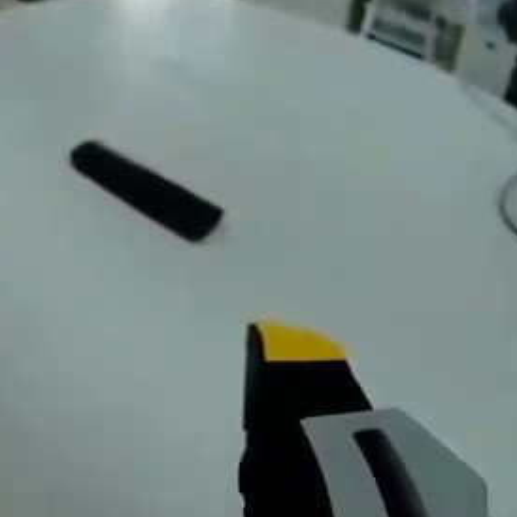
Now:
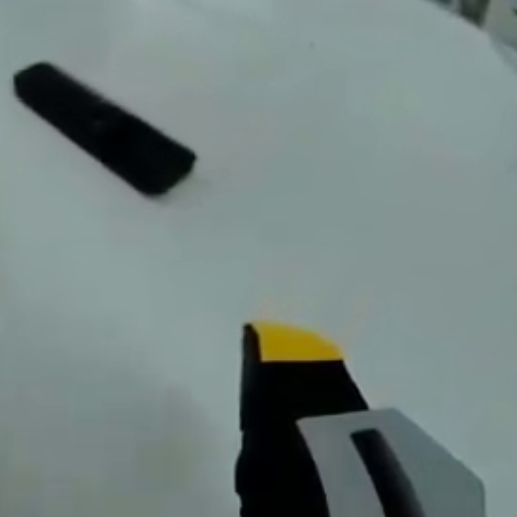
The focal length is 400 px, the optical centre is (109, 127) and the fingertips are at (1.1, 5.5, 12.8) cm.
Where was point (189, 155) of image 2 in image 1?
[214, 209]
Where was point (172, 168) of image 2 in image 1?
[203, 220]
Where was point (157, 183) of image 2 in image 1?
[193, 233]
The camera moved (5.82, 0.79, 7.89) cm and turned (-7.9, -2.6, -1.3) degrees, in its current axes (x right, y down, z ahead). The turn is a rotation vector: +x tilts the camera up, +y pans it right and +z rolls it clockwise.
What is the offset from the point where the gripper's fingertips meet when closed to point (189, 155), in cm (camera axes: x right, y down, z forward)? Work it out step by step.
Match in image 1: (214, 209)
Lens distortion: too large to triangulate
Estimated depth ~ 23.6 cm
Right of the camera = (x - centre x) * depth / focal length = (189 - 109) * 23.6 / 400 = 4.7 cm
Down from the camera = (y - centre y) * depth / focal length = (155 - 127) * 23.6 / 400 = 1.7 cm
From the fingertips = (right, down, depth) - fingertips = (4.7, 1.7, 23.6) - (1.1, 5.5, 12.8) = (3.6, -3.8, 10.8) cm
Would the fingertips close on that exact spot? no
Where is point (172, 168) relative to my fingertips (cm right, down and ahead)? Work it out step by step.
Match in image 1: (203, 220)
Lens distortion: too large to triangulate
Estimated depth ~ 22.9 cm
Right of the camera = (x - centre x) * depth / focal length = (172 - 109) * 22.9 / 400 = 3.6 cm
Down from the camera = (y - centre y) * depth / focal length = (168 - 127) * 22.9 / 400 = 2.3 cm
From the fingertips = (right, down, depth) - fingertips = (3.6, 2.3, 22.9) - (1.1, 5.5, 12.8) = (2.5, -3.2, 10.1) cm
Would the fingertips close on that exact spot? no
